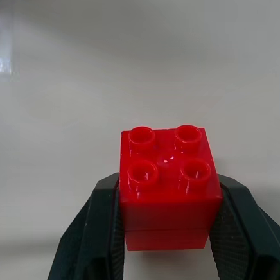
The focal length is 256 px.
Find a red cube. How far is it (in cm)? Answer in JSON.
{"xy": [168, 186], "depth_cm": 7.4}
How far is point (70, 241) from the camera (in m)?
0.063
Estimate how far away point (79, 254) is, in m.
0.060
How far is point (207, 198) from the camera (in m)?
0.072
